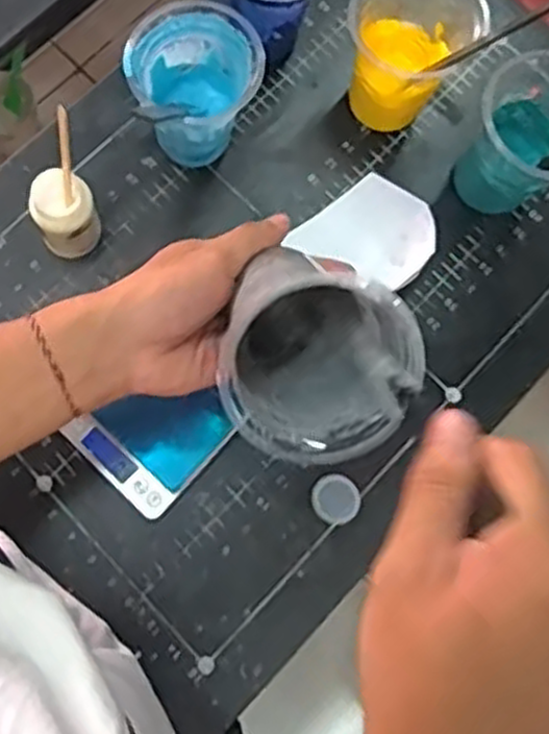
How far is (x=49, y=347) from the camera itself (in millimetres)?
398

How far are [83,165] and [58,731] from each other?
0.399 meters

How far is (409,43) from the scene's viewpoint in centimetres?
58.8

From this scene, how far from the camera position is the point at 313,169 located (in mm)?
619

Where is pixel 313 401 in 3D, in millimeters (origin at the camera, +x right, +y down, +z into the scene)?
(17, 14, 408)

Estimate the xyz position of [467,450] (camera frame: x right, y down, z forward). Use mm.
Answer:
(65, 26, 298)

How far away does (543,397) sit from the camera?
155.1 centimetres

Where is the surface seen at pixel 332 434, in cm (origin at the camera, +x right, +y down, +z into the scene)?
(2.5, 2.8, 38.9)

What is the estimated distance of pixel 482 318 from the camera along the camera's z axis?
0.616 m

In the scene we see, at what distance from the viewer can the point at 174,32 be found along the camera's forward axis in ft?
1.691

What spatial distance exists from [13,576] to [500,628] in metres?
0.247

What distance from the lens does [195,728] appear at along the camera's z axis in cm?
55.2

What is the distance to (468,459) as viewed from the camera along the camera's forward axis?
29.6 centimetres

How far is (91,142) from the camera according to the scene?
0.613m
